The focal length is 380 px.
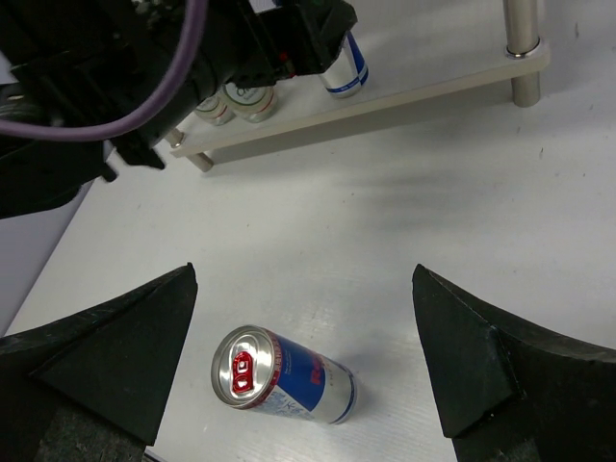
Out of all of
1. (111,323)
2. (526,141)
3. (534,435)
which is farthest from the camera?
(526,141)

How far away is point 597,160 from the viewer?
12.72 inches

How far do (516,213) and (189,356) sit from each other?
0.38 m

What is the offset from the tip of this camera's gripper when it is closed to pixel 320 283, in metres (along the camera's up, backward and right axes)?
(-0.039, -0.254, 0.011)

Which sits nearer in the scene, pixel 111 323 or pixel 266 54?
pixel 111 323

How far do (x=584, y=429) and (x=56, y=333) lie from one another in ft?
0.33

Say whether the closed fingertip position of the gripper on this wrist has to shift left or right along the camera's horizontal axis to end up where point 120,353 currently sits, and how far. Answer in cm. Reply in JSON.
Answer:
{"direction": "left", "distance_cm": 4.4}

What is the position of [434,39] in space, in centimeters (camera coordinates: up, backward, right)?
(20.1, -39.8, 12.7)

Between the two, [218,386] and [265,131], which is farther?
[265,131]

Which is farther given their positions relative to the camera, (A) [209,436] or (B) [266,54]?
(A) [209,436]

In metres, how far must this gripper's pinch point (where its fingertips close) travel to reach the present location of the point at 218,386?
0.14

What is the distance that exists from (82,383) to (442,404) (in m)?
0.10

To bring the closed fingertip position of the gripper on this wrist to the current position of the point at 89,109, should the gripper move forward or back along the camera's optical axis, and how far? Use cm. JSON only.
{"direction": "forward", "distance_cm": 6.2}

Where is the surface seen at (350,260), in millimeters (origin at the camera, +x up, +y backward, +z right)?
(-33, -398, 37)

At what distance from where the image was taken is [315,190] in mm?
473

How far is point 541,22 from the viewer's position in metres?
0.32

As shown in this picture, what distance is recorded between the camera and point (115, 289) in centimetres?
58.2

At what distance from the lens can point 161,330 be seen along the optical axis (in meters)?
0.12

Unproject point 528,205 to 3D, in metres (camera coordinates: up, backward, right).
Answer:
(0.021, -0.333, 0.190)

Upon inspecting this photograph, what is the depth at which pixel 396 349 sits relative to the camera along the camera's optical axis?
33.2 centimetres

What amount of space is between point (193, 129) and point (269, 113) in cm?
14.8

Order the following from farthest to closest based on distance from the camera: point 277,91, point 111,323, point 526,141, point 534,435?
point 277,91, point 526,141, point 111,323, point 534,435

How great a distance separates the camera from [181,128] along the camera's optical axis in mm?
581

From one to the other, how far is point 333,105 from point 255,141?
0.19 metres

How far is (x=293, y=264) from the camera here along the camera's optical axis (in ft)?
1.43

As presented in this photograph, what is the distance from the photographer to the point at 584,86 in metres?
0.36

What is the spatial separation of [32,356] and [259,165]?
500mm
